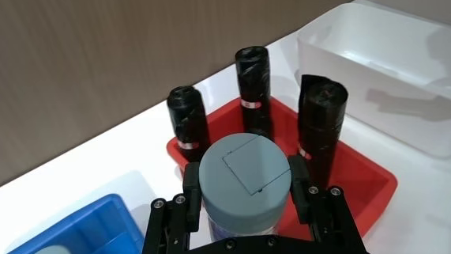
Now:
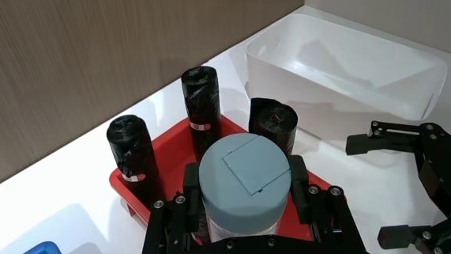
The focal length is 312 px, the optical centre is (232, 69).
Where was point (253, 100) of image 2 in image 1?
[303, 77]
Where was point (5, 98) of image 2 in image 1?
[81, 72]
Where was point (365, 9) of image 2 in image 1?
[425, 0]
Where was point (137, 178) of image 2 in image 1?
[191, 145]
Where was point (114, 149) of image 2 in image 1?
[173, 116]
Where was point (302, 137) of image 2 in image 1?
[352, 124]
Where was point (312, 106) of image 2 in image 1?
[365, 92]
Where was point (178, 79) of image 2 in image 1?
[232, 64]
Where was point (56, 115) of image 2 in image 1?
[121, 91]
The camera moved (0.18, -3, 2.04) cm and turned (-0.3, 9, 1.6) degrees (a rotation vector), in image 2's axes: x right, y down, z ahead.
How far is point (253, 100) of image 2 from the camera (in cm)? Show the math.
Same point in image 1: (303, 77)
Lens distortion: small
Without the rotation = (303, 77) rotated by (0.3, -9, -1.6) degrees = (253, 74)
Disparity in y = 74 - 100 = -26 px
Pixels from centre = 74 - 69 = 5 px
Depth = (focal length · move down - pixels from centre · move ahead) / disparity = (312 · (-3) - 5 · 2.04) / (-26) = (-936 - 10.2) / (-26) = -946.2 / (-26) = 36.4 cm
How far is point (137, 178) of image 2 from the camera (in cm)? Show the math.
Same point in image 1: (191, 145)
Lens distortion: small
Without the rotation = (191, 145) rotated by (0.3, -9, -1.6) degrees = (142, 148)
Disparity in y = 148 - 178 = -30 px
Pixels from centre = 148 - 69 = 79 px
Depth = (focal length · move down - pixels from centre · move ahead) / disparity = (312 · (-3) - 79 · 2.04) / (-30) = (-936 - 161.16) / (-30) = -1097.16 / (-30) = 36.6 cm
